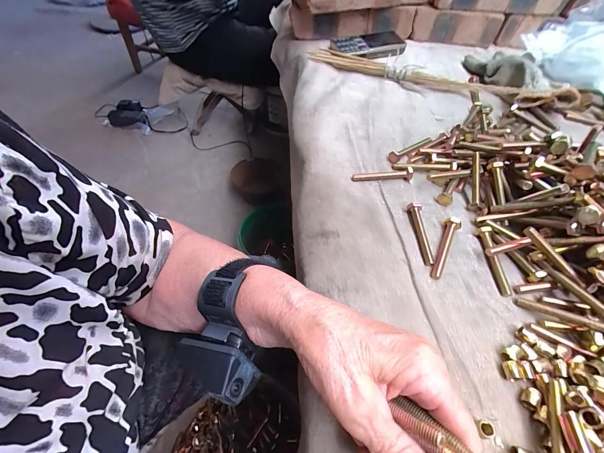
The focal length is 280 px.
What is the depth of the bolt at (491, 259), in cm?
24.5
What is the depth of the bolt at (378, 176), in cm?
30.4
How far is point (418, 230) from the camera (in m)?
0.259
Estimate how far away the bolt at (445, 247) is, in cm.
25.1
